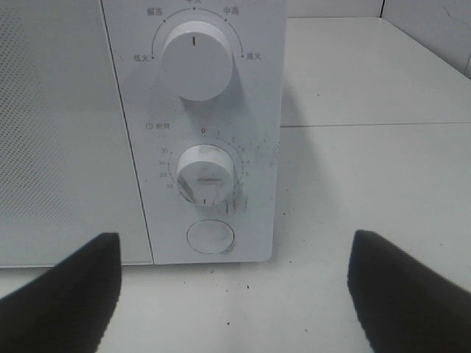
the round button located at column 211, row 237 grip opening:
0.04m
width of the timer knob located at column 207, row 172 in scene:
0.04m
